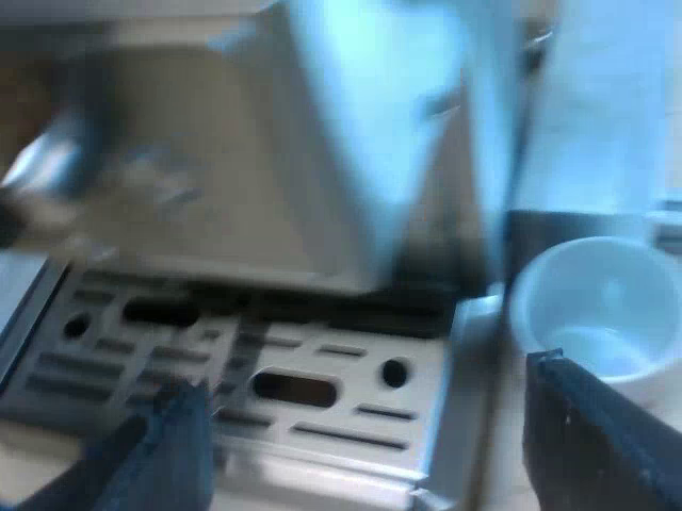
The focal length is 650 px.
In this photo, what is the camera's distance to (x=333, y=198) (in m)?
0.160

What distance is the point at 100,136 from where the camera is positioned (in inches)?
6.38

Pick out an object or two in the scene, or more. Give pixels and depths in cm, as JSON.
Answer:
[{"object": "drip tray", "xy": [268, 372], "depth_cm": 38.4}, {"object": "white mug", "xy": [607, 315], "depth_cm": 36.1}]

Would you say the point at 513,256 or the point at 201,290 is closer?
the point at 513,256

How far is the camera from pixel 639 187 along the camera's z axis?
0.366 m

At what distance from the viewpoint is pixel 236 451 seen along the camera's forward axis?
1.191 ft

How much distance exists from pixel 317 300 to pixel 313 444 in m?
0.092

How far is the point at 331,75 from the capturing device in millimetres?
140

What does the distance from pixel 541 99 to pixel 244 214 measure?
1.007 feet

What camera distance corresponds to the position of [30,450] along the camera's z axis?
459 millimetres

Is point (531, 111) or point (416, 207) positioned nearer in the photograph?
point (416, 207)

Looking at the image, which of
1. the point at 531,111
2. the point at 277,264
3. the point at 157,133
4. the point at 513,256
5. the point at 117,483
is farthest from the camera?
the point at 531,111

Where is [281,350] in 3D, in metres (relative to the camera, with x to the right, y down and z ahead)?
(-0.041, 0.050, 0.390)

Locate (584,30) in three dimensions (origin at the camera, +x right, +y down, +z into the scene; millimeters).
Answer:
(160, -163, 451)

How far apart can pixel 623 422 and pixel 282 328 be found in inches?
12.70

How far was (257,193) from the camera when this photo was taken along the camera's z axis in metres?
0.162

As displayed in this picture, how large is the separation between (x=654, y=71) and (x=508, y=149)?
0.408 ft

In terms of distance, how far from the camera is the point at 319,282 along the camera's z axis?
0.192m
